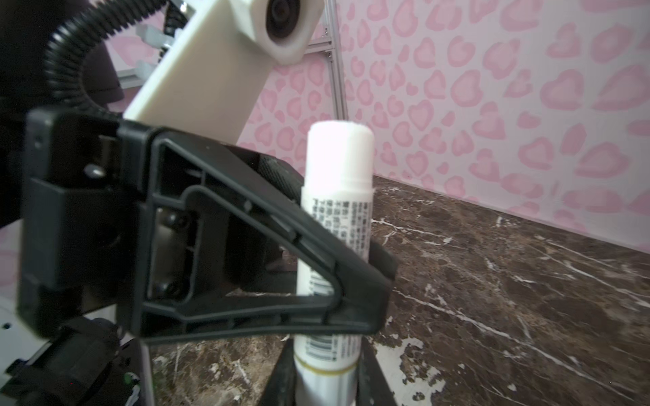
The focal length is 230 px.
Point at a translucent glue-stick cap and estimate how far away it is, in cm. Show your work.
Pixel: (339, 141)
Endpoints: (338, 189), (342, 120)
Span in the image = √((342 − 338)² + (189 − 120)²) = 69 px
True span ≈ 2.1 cm
Distance from the camera = focal length × true span / span in the image = 230 × 2.1 / 69 = 7.0 cm
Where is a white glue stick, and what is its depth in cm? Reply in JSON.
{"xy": [337, 189], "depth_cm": 7.2}
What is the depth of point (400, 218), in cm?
57.0
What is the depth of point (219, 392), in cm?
32.4
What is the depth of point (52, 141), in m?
0.06
